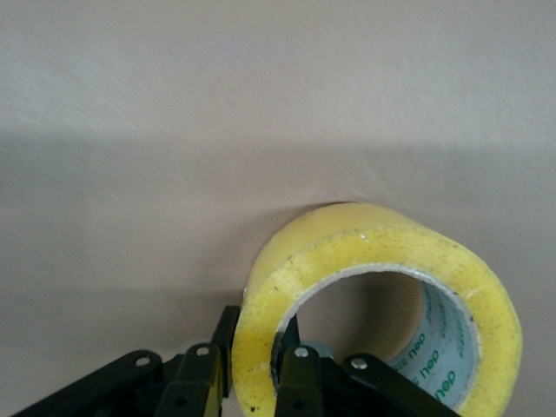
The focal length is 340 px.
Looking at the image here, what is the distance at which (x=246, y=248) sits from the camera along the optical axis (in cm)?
16.8

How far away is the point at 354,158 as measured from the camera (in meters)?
0.164

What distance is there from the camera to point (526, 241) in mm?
183

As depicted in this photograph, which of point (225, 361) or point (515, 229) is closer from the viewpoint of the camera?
point (225, 361)

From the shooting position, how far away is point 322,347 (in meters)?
0.157

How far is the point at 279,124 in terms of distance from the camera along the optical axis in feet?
0.514

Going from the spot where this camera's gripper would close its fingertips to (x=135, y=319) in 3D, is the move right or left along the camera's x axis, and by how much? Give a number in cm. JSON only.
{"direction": "left", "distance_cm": 6.4}

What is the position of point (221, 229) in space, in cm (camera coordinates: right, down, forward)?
(-2.9, 0.9, 16.5)

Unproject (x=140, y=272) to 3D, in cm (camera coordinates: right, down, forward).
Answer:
(-6.9, 3.0, 16.5)

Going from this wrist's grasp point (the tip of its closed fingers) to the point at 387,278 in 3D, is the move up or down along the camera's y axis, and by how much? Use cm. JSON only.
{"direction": "up", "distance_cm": 2.8}

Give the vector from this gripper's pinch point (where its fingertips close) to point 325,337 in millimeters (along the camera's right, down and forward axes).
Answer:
(34, 5, 17)

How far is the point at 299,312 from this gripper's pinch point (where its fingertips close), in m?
0.026

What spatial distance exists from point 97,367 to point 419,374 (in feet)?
0.525

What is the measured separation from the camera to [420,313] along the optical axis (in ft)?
0.568

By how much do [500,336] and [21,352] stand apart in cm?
21.7

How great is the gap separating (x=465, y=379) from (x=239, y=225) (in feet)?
0.373

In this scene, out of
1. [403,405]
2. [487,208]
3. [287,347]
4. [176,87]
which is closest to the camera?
[403,405]

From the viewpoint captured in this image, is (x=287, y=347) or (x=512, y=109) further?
(x=512, y=109)

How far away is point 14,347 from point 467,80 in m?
0.259

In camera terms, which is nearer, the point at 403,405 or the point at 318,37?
the point at 403,405

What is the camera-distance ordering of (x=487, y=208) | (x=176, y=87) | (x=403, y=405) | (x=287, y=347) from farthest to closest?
1. (x=487, y=208)
2. (x=176, y=87)
3. (x=287, y=347)
4. (x=403, y=405)

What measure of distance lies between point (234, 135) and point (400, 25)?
91mm

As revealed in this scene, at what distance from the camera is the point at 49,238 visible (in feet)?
0.515

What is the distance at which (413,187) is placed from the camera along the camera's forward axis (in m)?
0.170

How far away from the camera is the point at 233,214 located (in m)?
0.163

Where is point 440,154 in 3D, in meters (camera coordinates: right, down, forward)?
(0.080, -0.029, 0.168)

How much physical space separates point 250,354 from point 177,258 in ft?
0.216
